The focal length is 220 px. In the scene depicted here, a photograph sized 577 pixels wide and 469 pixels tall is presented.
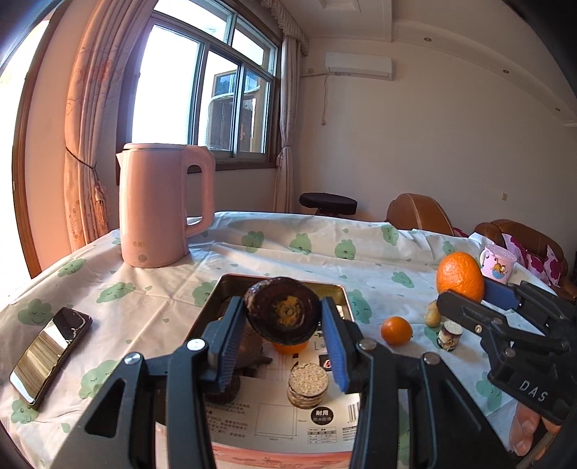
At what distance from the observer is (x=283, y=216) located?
1.565ft

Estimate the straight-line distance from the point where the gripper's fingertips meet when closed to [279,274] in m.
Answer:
0.23

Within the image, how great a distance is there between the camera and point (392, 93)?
1.84 m

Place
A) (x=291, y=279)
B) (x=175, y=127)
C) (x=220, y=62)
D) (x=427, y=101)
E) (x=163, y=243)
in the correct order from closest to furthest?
(x=291, y=279) → (x=163, y=243) → (x=175, y=127) → (x=220, y=62) → (x=427, y=101)

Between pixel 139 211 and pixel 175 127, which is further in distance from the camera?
pixel 175 127

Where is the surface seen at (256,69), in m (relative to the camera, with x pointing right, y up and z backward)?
(-0.244, 1.705, -1.608)

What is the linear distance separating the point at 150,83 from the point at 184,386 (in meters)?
1.44

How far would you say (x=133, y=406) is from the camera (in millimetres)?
41

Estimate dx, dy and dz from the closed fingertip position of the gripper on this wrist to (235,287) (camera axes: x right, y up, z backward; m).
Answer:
(-0.059, -0.016, -0.142)

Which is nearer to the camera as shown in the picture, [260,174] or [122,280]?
[122,280]

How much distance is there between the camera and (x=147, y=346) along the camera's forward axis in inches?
7.33

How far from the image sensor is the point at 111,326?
0.644ft

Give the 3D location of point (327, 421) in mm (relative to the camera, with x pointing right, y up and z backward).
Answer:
(37, -142, -136)

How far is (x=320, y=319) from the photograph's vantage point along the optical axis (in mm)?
113

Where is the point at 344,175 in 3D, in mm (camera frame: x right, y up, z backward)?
(724, 832, -2404)

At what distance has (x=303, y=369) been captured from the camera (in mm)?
159

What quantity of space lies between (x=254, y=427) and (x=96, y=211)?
3.043 ft

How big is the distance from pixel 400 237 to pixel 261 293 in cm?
44.4

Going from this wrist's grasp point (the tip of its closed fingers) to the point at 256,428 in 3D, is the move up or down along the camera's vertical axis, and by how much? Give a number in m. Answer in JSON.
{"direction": "down", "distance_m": 0.107}

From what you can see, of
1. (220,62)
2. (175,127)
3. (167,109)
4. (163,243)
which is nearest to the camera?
(163,243)

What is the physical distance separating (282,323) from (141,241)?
327 mm

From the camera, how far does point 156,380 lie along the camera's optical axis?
0.06 metres

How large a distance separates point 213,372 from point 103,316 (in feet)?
0.85

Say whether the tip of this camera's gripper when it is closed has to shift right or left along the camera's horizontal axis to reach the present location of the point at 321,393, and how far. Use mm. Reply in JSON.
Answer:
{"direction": "right", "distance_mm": 30}

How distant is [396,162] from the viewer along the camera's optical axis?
6.954 feet

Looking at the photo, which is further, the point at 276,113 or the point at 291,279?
the point at 276,113

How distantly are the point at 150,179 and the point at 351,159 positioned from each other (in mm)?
2422
